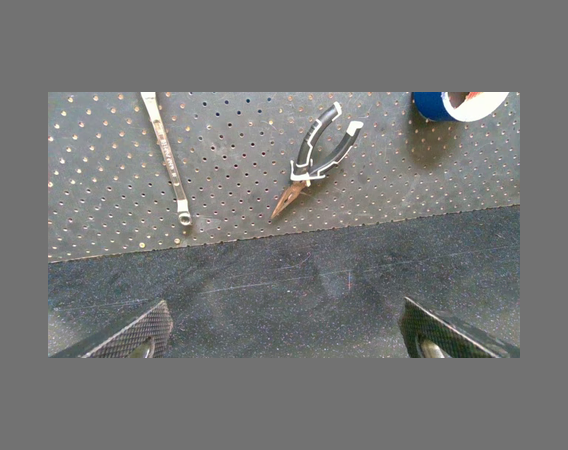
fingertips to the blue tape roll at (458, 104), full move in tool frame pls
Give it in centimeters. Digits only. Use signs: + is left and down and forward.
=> (-21.9, -7.8, 29.8)
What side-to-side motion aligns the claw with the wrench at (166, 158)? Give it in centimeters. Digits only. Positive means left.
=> 15.7
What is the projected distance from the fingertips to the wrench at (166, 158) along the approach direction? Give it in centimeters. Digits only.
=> 22.5
